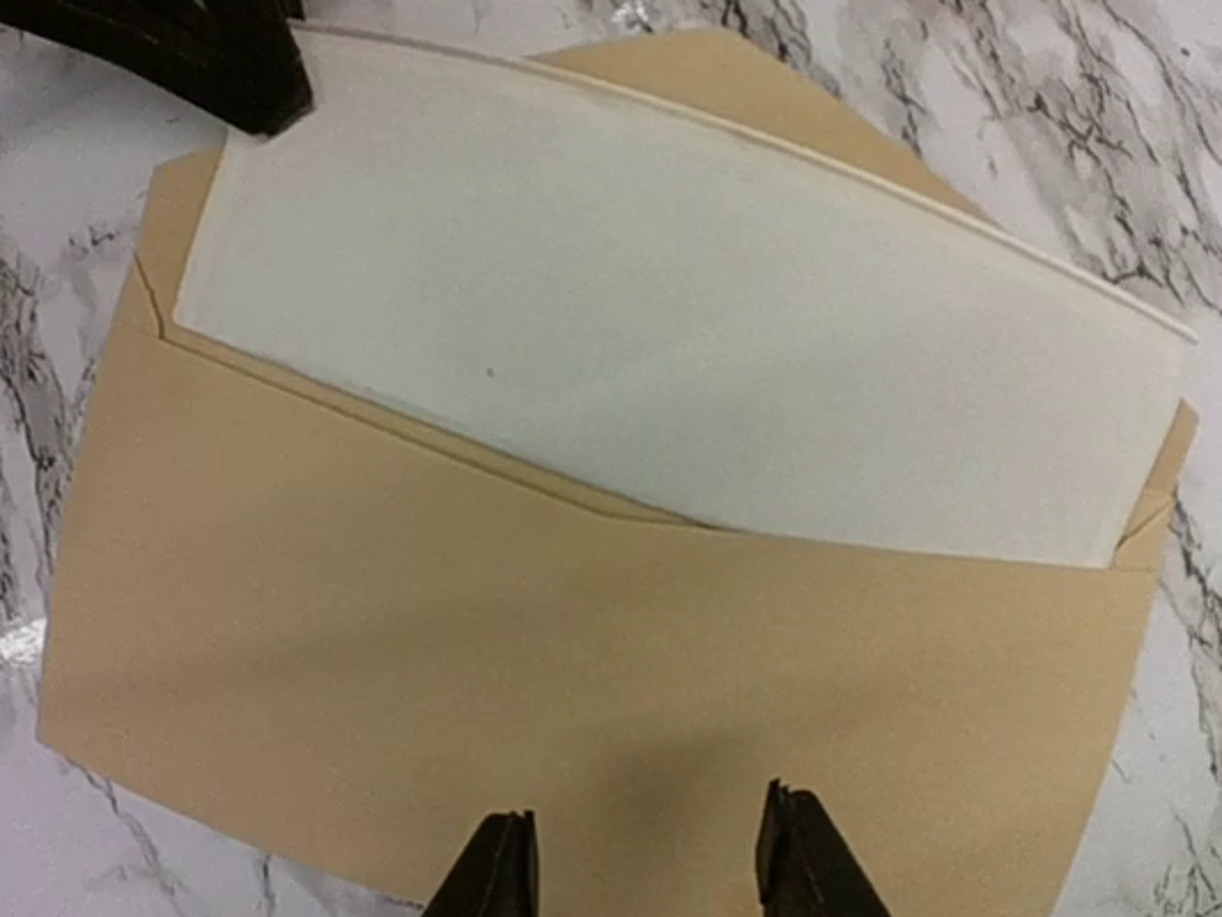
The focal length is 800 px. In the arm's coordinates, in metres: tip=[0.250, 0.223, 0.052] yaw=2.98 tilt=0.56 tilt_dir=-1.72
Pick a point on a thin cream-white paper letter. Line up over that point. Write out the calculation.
Thin cream-white paper letter: at (662, 336)
Where the gripper would land: (628, 765)
Error right in the picture ≈ 0.006 m
Error up in the picture ≈ 0.074 m
Picture right, in the arm's axes = (cos(yaw), sin(yaw)) = (cos(2.98), sin(2.98)) = (-0.987, 0.161)
Picture up, in the arm's axes = (-sin(yaw), cos(yaw)) = (-0.161, -0.987)
Move = error right · picture right + error up · picture up = 0.006 · (-0.987, 0.161) + 0.074 · (-0.161, -0.987) = (-0.018, -0.072) m
Goal = tip + move = (0.250, 0.223) + (-0.018, -0.072) = (0.232, 0.151) m
Distance to move = √((-0.018)² + (-0.072)²) = 0.074 m
Lined up to begin with (within 0.02 m)? 0.074 ≥ 0.02, so no
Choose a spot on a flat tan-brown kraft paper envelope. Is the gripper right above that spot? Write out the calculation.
Flat tan-brown kraft paper envelope: at (591, 704)
Where the gripper would land: (628, 765)
Error right in the picture ≈ -0.007 m
Error up in the picture ≈ 0.012 m
Picture right, in the arm's axes = (cos(yaw), sin(yaw)) = (cos(2.98), sin(2.98)) = (-0.987, 0.161)
Picture up, in the arm's axes = (-sin(yaw), cos(yaw)) = (-0.161, -0.987)
Move = error right · picture right + error up · picture up = -0.007 · (-0.987, 0.161) + 0.012 · (-0.161, -0.987) = (0.005, -0.013) m
Goal = tip + move = (0.250, 0.223) + (0.005, -0.013) = (0.255, 0.210) m
Distance to move = √(0.005² + (-0.013)²) = 0.014 m
Lined up (within 0.02 m)? 0.014 < 0.02, so yes
